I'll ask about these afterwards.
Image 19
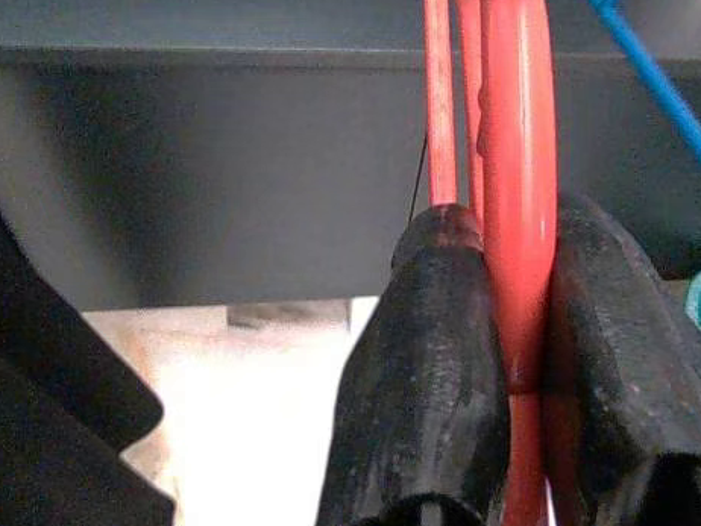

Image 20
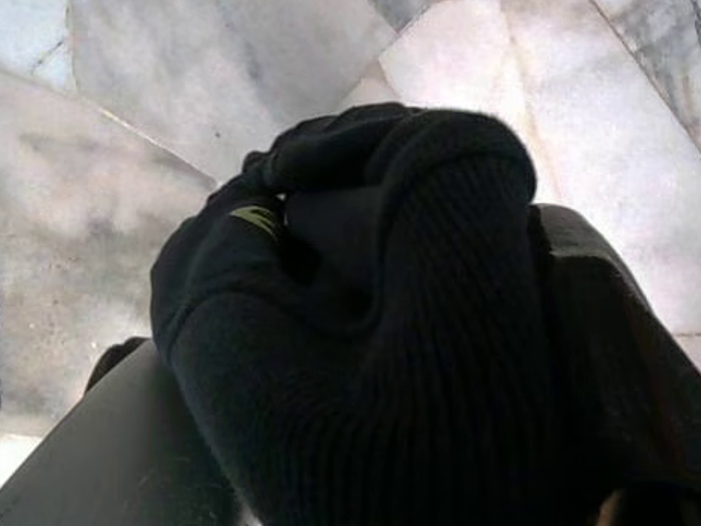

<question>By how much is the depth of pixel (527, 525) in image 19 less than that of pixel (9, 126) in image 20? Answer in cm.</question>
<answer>53.7 cm.</answer>
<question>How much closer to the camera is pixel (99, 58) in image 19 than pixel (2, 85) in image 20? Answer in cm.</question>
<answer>15.7 cm.</answer>
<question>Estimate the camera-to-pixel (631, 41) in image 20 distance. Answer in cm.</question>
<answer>64.7 cm.</answer>
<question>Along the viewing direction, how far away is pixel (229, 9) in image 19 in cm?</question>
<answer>47.3 cm.</answer>
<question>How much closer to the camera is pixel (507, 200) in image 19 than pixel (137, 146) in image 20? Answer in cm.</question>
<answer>54.7 cm.</answer>
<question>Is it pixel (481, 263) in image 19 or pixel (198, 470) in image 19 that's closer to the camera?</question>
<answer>Pixel (481, 263) in image 19.</answer>
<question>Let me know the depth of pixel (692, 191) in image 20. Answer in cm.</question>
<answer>67.3 cm.</answer>
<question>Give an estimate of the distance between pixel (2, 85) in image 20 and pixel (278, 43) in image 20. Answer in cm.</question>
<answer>26.2 cm.</answer>
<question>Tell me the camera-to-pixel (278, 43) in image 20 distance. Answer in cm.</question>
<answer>61.8 cm.</answer>
